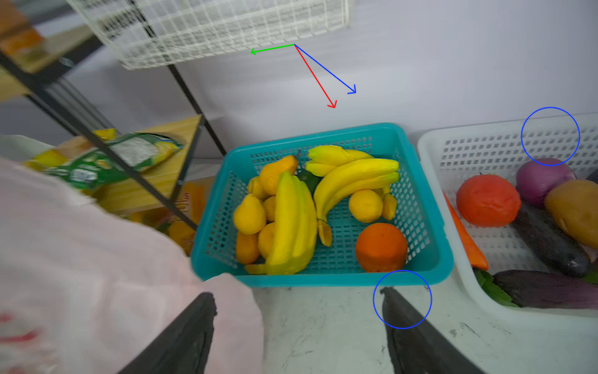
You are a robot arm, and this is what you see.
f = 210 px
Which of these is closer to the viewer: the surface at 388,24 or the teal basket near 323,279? The teal basket near 323,279.
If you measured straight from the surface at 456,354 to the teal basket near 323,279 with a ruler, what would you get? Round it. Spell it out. Twenty-one centimetres.
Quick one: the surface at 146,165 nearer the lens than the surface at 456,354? No.
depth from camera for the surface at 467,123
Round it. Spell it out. Thirty-eight centimetres.
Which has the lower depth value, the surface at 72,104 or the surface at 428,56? The surface at 428,56.
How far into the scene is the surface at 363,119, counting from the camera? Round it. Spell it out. Forty-two centimetres.
